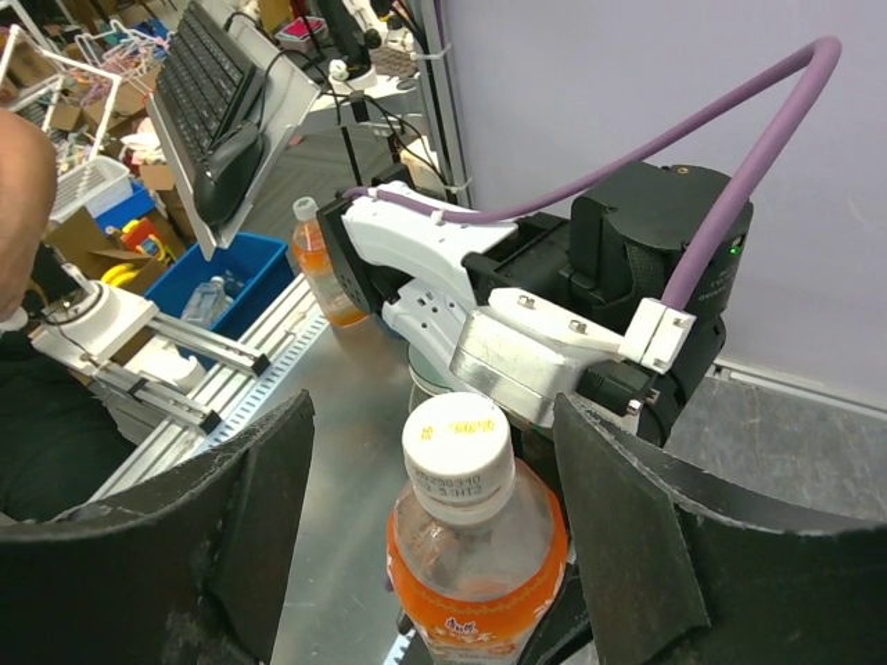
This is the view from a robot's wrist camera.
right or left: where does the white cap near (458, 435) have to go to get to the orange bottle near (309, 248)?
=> left
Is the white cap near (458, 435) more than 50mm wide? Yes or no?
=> no
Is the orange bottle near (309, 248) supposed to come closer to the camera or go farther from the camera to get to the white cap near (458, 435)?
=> closer
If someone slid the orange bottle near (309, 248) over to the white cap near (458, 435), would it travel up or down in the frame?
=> down
